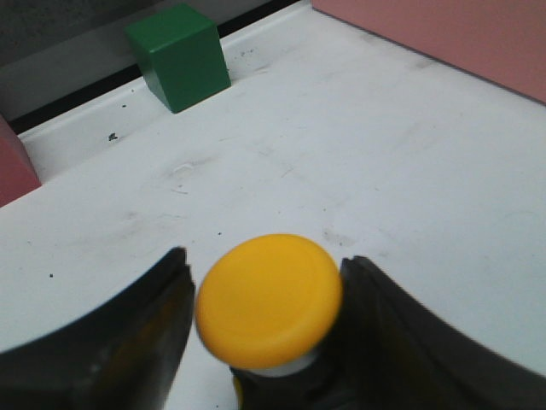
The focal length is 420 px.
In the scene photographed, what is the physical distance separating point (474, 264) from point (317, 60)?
0.193 metres

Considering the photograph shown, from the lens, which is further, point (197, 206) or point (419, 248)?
point (197, 206)

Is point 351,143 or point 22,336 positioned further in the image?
point 351,143

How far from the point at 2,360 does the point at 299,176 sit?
18.2 centimetres

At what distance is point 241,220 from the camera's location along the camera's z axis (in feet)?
0.719

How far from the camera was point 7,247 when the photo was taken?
9.12 inches

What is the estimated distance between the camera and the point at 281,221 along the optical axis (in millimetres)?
214

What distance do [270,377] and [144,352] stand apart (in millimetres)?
38

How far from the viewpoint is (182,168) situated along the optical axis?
255 millimetres

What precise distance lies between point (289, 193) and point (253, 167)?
31mm

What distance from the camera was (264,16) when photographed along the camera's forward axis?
38.2 cm

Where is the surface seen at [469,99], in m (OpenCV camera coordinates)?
(0.118, -0.052, 0.255)

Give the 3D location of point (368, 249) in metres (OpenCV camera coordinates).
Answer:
(0.044, 0.029, 0.194)

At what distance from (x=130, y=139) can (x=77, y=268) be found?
10.0cm

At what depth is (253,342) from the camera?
9.3 cm

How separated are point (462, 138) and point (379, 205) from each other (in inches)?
2.64

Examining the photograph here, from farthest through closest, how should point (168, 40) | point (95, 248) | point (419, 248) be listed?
point (168, 40)
point (95, 248)
point (419, 248)

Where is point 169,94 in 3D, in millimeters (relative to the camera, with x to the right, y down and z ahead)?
(-71, -62, 284)

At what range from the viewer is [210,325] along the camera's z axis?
9.9 cm

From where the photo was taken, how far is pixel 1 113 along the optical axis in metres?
0.298

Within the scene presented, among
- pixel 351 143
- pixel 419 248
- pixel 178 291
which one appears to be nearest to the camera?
pixel 178 291

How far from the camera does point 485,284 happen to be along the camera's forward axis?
174mm

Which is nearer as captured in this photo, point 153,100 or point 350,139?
point 350,139
